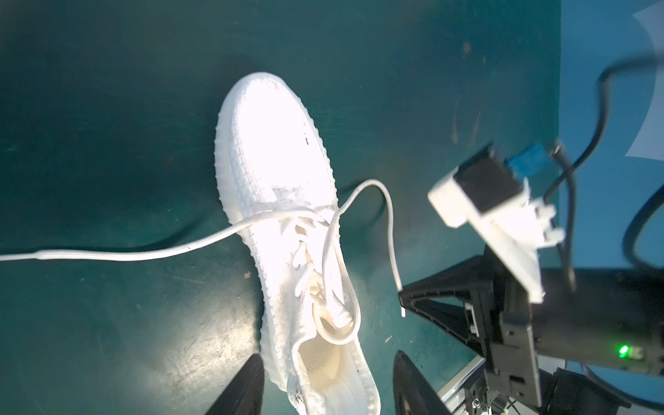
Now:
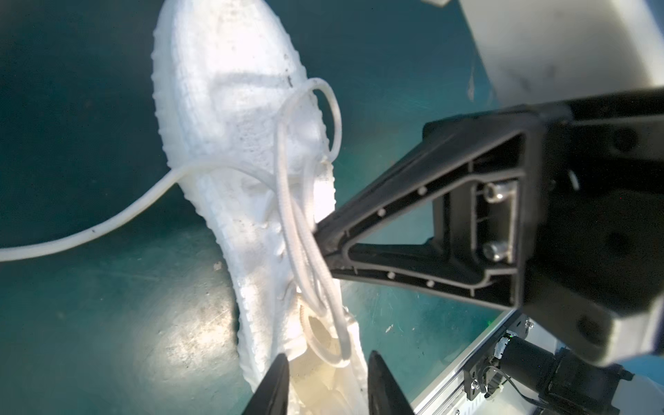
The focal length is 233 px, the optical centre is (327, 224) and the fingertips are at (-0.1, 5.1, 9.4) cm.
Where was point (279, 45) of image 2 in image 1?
[300, 118]
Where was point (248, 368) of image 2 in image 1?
[268, 357]
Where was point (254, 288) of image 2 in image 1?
[278, 289]
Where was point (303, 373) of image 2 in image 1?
[312, 367]
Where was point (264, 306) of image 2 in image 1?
[284, 304]
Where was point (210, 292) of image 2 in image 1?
[240, 295]
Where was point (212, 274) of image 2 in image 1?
[243, 281]
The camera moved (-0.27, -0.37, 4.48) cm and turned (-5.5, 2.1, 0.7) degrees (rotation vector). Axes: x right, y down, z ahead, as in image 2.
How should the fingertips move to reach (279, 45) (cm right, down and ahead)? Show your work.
Match in image 1: (300, 118)
Lens distortion: small
Corrected for the turn = (300, 118) rotated by (5.5, -2.1, -0.7) degrees = (288, 89)
Shift in y = 89 - 45 = 44 px
Pixels from centre = 89 - 224 = -135 px
Depth = (focal length · move down - pixels from centre · move ahead) / shift = (233 · (-0.37) - (-135) · 4.48) / 44 = (-86.21 - (-604.8)) / 44 = 518.59 / 44 = 11.8 cm
Right of the camera ≈ -2.5 cm
Down from the camera ≈ -8.5 cm
Offset = (right, down, depth) - fingertips = (-2.5, -8.5, 11.8) - (-0.1, 5.1, 9.4) = (-2.4, -13.6, 2.4) cm
Would closing now pinch that exact spot? no
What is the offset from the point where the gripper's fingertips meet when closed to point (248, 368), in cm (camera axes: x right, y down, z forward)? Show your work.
Match in image 1: (268, 357)
Lens distortion: small
Corrected for the turn = (268, 357) rotated by (5.5, -2.1, -0.7) degrees = (263, 331)
Shift in y = 331 - 368 = -37 px
Pixels from centre = 331 - 224 = 107 px
Depth = (focal length · move down - pixels from centre · move ahead) / shift = (233 · (-0.37) - 107 · 4.48) / (-37) = (-86.21 - 479.36) / (-37) = -565.57 / (-37) = 15.3 cm
Right of the camera ≈ -5.2 cm
Down from the camera ≈ 8.8 cm
Offset = (right, down, depth) - fingertips = (-5.2, 8.8, 15.3) - (-0.1, 5.1, 9.4) = (-5.1, 3.7, 5.9) cm
Would closing now pinch that exact spot? no
